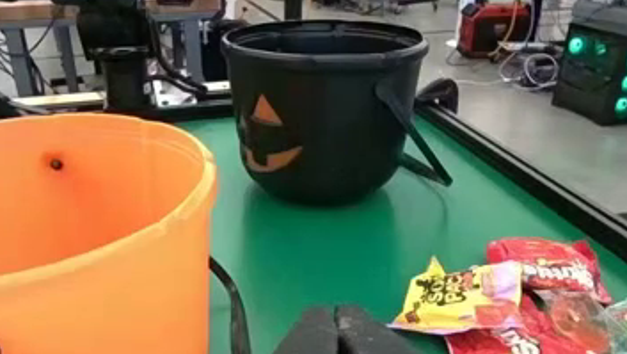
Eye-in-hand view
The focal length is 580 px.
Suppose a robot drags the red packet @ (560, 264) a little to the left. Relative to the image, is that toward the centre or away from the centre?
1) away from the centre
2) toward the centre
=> 2) toward the centre
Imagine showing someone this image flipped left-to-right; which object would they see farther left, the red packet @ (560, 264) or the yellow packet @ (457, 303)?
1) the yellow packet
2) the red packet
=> 2) the red packet
